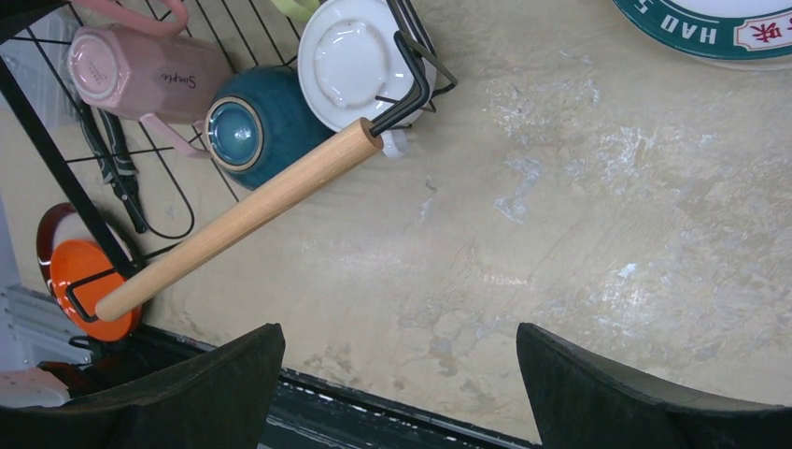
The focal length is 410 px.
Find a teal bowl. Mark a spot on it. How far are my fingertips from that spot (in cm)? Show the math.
Where the fingertips would meet: at (396, 329), depth: about 14.6 cm
Teal bowl: at (265, 130), depth: about 33.0 cm
Ahead = object depth - fingertip depth = 33.0 - 14.6 = 18.4 cm
Right of the fingertips: about -11.0 cm
Down from the fingertips: about -11.7 cm
Total distance = sqrt(ahead^2 + right^2 + down^2) = sqrt(18.4^2 + (-11.0)^2 + (-11.7)^2) = 24.4 cm
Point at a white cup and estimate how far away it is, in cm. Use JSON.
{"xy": [353, 70], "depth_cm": 30.4}
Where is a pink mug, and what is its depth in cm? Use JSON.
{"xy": [147, 77], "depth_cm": 31.8}
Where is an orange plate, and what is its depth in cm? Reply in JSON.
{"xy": [80, 261], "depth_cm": 55.7}
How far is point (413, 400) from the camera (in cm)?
46.2
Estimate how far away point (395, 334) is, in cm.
44.6
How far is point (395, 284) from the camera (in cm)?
43.0
